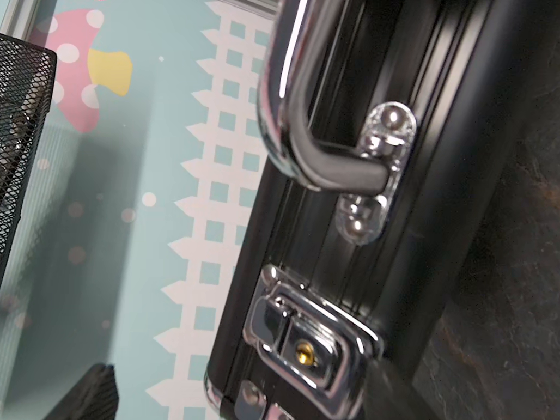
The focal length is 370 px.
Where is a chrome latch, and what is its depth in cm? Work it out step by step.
Position in the image: (315, 345)
Opposite edges: (283, 378), (336, 305)
Size in pixels = √((336 − 283)² + (378 − 305)²) = 90 px
True size ≈ 2.7 cm
Distance from the camera = focal length × true size / size in pixels = 370 × 2.7 / 90 = 11.1 cm
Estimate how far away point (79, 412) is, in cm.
7.8
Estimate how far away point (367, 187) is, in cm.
9.0
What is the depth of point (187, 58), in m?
0.638
